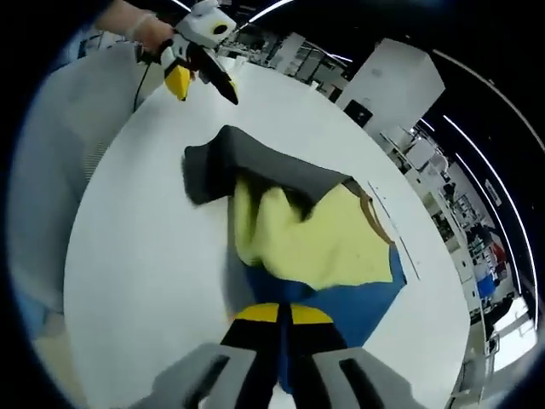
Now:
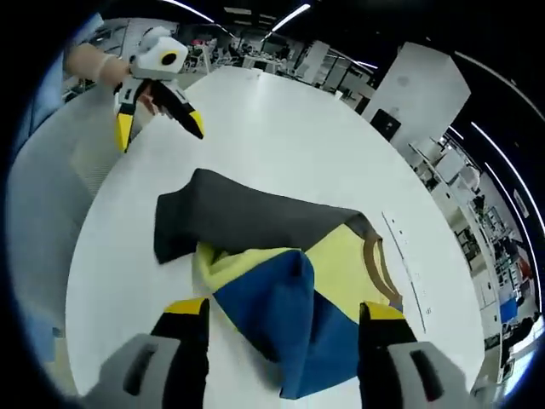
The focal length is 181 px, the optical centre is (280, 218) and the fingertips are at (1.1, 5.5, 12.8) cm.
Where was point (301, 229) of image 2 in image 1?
[311, 184]
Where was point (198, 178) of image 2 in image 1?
[228, 133]
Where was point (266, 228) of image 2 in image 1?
[284, 179]
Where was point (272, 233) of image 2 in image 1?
[289, 184]
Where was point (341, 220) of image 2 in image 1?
[339, 180]
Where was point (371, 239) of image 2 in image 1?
[365, 197]
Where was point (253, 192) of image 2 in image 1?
[271, 150]
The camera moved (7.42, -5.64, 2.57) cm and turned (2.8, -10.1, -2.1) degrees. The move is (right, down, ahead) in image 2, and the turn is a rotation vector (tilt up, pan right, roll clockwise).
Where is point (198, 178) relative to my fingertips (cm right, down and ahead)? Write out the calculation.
Same point in image 1: (228, 133)
Lens distortion: large, but it has little effect on this depth
With the camera's turn undone = (228, 133) rotated by (-2.8, 10.1, 2.1) degrees = (265, 145)
Disparity in x = 265 - 198 = 67 px
Pixels from centre = 265 - 280 = -15 px
Depth = (focal length × move right - pixels from centre × move ahead) / disparity = (181 × 7.42 - (-15) × 2.57) / 67 = (1343.02 - (-38.55)) / 67 = 1381.57 / 67 = 20.6 cm
Right of the camera ≈ -10.3 cm
Down from the camera ≈ -5.1 cm
From the fingertips = (right, down, depth) - fingertips = (-10.3, -5.1, 20.6) - (1.1, 5.5, 12.8) = (-11.4, -10.6, 7.8) cm
Between the fingers? no
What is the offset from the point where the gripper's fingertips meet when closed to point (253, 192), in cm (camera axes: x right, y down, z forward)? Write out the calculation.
Same point in image 1: (271, 150)
Lens distortion: small
With the camera's turn undone = (271, 150) rotated by (-2.8, 10.1, 2.1) degrees = (305, 160)
Disparity in x = 305 - 253 = 52 px
Pixels from centre = 305 - 280 = 25 px
Depth = (focal length × move right - pixels from centre × move ahead) / disparity = (181 × 7.42 - 25 × 2.57) / 52 = (1343.02 - 64.25) / 52 = 1278.77 / 52 = 24.6 cm
Right of the camera = (x - centre x) × depth / focal length = (253 - 280) × 24.6 / 181 = -3.7 cm
Down from the camera = (y - centre y) × depth / focal length = (192 - 218) × 24.6 / 181 = -3.5 cm
From the fingertips = (right, down, depth) - fingertips = (-3.7, -3.5, 24.6) - (1.1, 5.5, 12.8) = (-4.8, -9.0, 11.8) cm
Between the fingers? no
